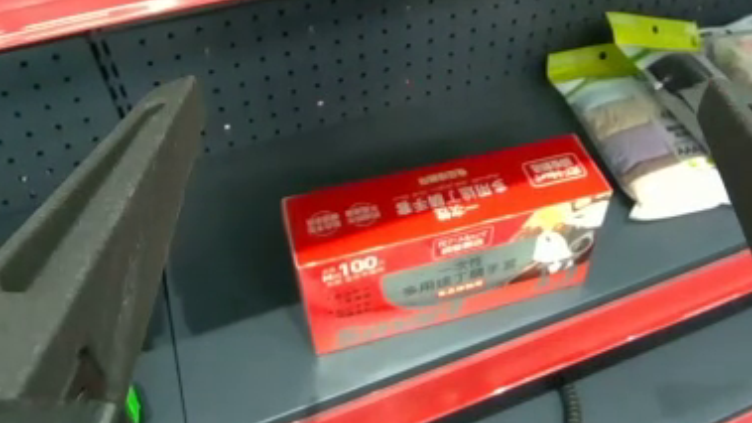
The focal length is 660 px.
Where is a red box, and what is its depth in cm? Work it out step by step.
Pixel: (453, 237)
Endpoints: (301, 276), (605, 209)
Size in the image = sqrt((605 - 301)**2 + (276 - 209)**2) = 311 px
Real size ~ 22.9 cm
Depth = focal length * real size / size in the image = 660 * 22.9 / 311 = 48.6 cm
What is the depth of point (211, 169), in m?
0.68
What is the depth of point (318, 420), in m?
0.50
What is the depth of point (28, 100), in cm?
58.7
